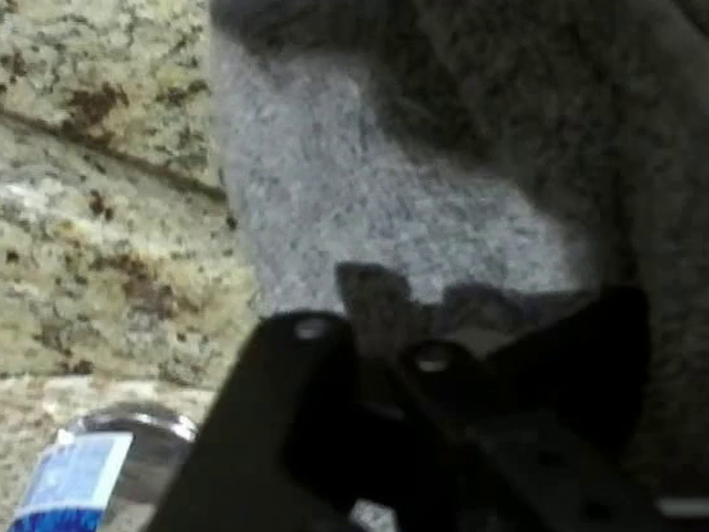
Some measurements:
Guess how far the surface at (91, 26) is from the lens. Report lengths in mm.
389 mm

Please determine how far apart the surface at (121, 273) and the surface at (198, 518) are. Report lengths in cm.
25.6 cm

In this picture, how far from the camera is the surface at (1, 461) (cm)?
44.7 cm

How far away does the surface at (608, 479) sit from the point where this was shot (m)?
0.091 m

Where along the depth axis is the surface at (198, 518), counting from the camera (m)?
0.095 m

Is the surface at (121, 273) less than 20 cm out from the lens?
no

